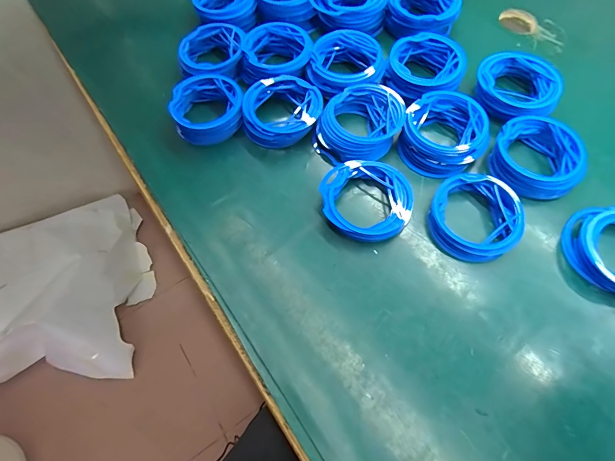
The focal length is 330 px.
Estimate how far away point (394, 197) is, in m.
0.379
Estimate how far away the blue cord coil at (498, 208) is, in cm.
37.8
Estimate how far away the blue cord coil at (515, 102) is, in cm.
44.7
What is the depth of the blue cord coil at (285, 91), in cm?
44.6
